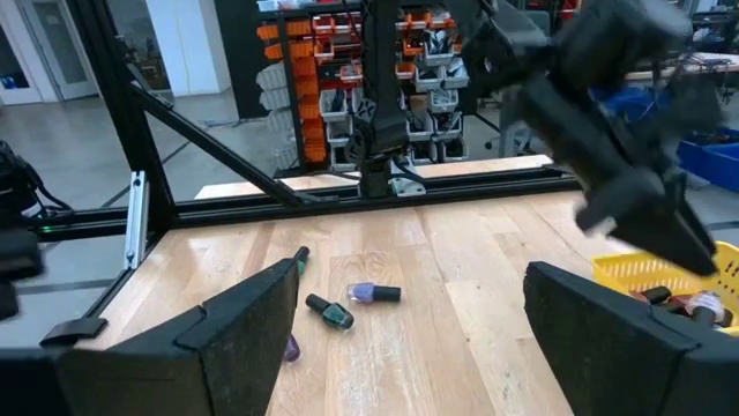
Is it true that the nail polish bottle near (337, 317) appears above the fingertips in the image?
No.
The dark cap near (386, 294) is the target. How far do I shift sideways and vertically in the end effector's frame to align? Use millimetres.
Move 5 mm right and 184 mm down.
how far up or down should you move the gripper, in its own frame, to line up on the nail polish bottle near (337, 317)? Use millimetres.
Move the gripper 190 mm down.
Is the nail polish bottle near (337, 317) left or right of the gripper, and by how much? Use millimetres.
Close to 47 mm left.
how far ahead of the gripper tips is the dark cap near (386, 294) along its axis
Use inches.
Around 10.5 in forward.
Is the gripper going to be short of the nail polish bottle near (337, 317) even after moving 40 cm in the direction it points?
no
